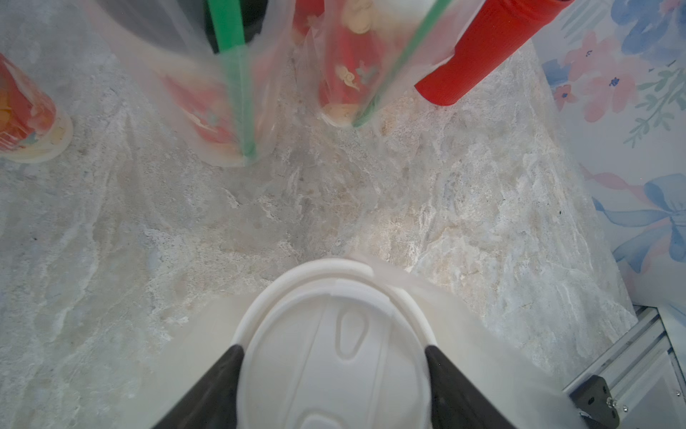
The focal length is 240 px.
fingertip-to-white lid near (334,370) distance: 12 mm
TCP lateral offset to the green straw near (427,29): 52 mm to the right
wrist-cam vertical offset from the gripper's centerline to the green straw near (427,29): 117 mm up
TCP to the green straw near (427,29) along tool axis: 108 mm
